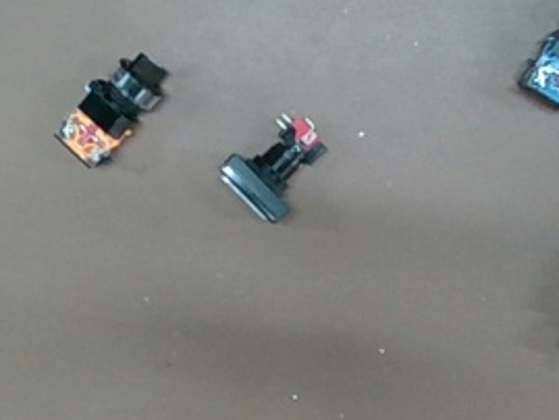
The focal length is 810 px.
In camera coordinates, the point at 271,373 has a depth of 55 centimetres.
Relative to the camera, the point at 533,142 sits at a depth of 52 centimetres.
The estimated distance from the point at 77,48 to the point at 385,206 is 23 centimetres.
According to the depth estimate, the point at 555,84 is 49 centimetres from the camera.
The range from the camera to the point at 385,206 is 53 centimetres.
